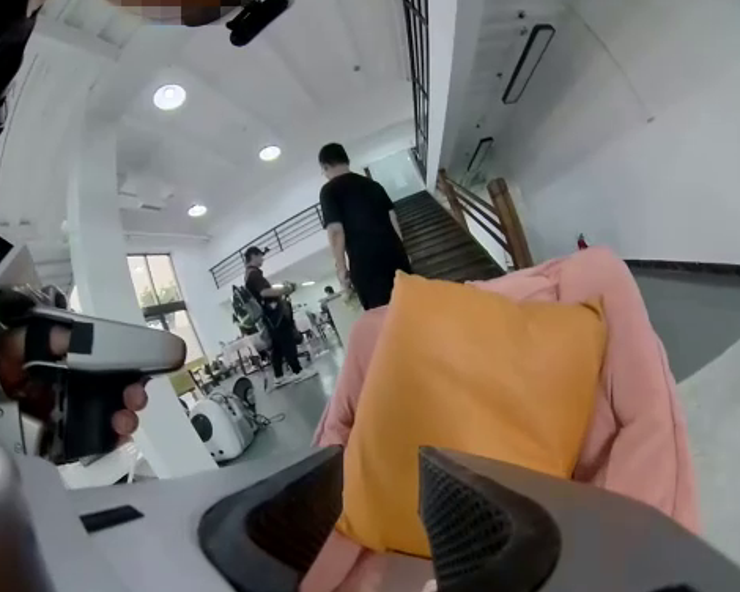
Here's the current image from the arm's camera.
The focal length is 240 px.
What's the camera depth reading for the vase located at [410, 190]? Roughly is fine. Not in frame.
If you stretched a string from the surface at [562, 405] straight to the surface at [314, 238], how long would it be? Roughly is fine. 7.1m.
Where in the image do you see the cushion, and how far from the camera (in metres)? [477, 403], 0.3m
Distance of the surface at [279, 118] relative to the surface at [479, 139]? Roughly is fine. 4.6m.
